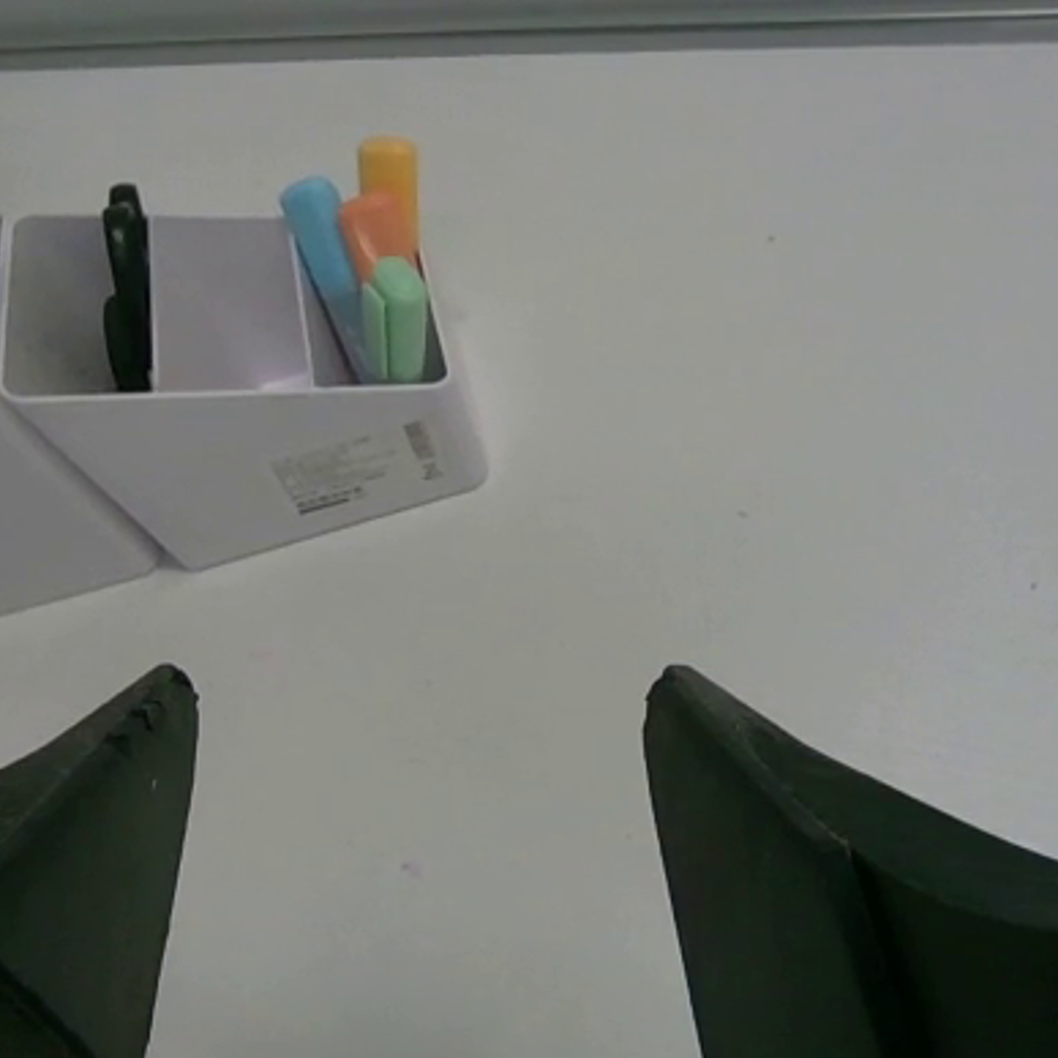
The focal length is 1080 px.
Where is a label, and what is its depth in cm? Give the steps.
Position in the image: (374, 464)
Opposite edges: (285, 490), (434, 448)
Apparent size = √((434 - 285)² + (490 - 448)²) = 155 px
True size ≈ 6.2 cm
Depth = focal length × true size / apparent size = 1080 × 6.2 / 155 = 43.2 cm
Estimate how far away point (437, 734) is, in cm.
40.3
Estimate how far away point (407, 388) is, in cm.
39.0
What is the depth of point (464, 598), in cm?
42.9
